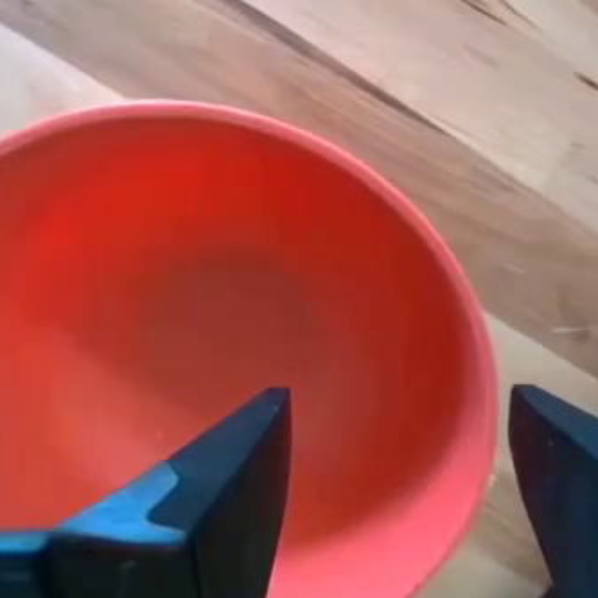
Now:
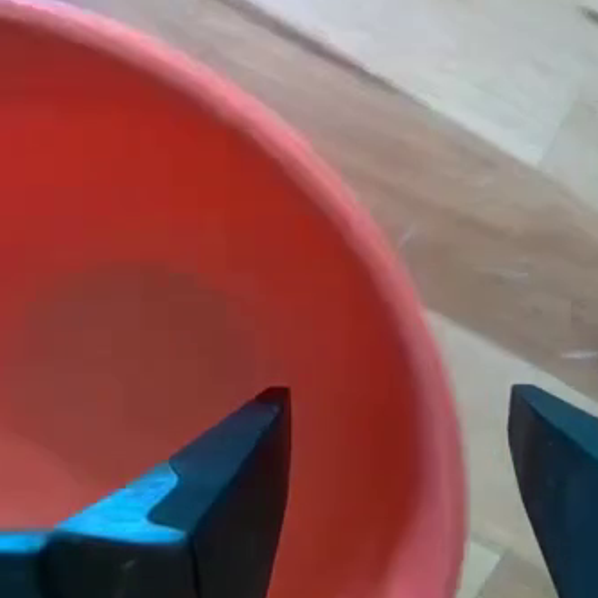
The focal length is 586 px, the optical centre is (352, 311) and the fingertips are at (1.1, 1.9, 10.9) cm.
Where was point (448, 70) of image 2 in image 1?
[480, 118]
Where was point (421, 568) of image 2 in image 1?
[449, 492]
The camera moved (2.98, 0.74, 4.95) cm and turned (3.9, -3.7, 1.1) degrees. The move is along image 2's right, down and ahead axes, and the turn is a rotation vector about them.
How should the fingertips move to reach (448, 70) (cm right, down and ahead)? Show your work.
Match in image 1: (480, 118)
Lens distortion: small
With the camera's turn undone = (480, 118) rotated by (-3.9, 3.7, -1.1) degrees = (514, 156)
Parallax in y = 156 − 70 = 86 px
Pixels from centre = 156 − 311 = -155 px
Depth = (focal length × move down − pixels from centre × move ahead) / parallax = (586 × 0.74 − (-155) × 4.95) / 86 = (433.64 − (-767.25)) / 86 = 1200.89 / 86 = 14.0 cm
Right of the camera = (x − centre x) × depth / focal length = (448 − 352) × 14.0 / 586 = 2.3 cm
Down from the camera = (y − centre y) × depth / focal length = (70 − 311) × 14.0 / 586 = -5.8 cm
Offset = (right, down, depth) − fingertips = (2.3, -5.8, 14.0) − (1.1, 1.9, 10.9) = (1.2, -7.7, 3.1) cm
Would closing now pinch that exact spot? no
